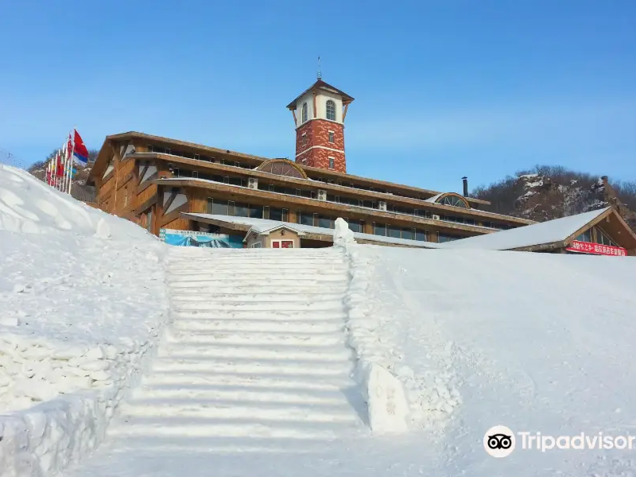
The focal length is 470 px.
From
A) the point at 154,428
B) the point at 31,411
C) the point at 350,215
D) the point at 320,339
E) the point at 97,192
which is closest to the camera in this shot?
the point at 31,411

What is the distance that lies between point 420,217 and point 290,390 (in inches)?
1299

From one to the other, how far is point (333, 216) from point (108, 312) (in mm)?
26994

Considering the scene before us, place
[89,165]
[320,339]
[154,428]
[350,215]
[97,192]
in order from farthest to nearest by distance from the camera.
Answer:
[89,165] → [97,192] → [350,215] → [320,339] → [154,428]

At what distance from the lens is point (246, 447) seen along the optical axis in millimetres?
5836

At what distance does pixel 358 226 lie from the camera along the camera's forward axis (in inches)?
1412

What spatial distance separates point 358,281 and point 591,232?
838 inches

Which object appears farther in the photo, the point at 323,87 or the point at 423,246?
the point at 323,87

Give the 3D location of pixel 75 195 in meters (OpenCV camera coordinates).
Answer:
(-21.56, -3.79, 41.33)

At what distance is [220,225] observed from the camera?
85.4ft

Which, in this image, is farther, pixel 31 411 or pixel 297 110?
pixel 297 110

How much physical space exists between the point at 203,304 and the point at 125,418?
4100mm

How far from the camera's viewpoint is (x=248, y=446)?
19.2 ft

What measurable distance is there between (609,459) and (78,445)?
5898mm

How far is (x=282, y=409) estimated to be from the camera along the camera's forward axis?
6.72 metres

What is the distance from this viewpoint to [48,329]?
6730mm

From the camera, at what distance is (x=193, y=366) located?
781cm

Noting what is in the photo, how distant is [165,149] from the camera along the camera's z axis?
32830mm

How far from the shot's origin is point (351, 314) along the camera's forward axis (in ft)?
31.0

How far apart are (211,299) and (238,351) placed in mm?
2501

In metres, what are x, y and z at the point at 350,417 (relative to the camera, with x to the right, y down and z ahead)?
(0.46, 2.50, 6.58)

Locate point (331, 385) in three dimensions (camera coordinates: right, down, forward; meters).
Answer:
(0.20, 2.30, 7.39)
